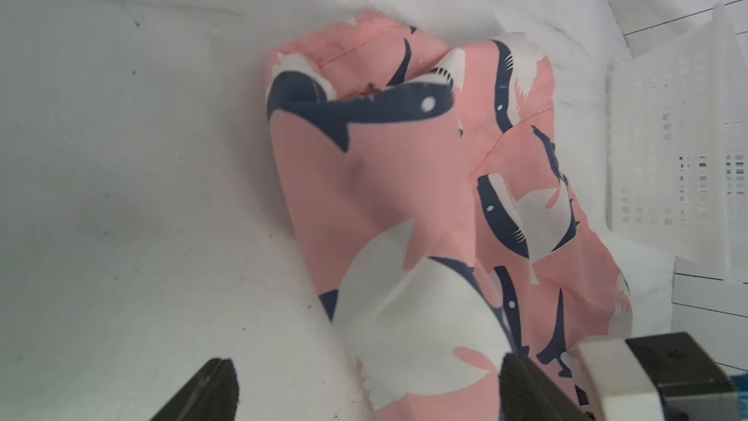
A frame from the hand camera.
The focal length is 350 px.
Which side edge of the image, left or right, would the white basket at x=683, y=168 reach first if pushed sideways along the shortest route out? right
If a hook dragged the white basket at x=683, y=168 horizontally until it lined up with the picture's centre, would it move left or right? left
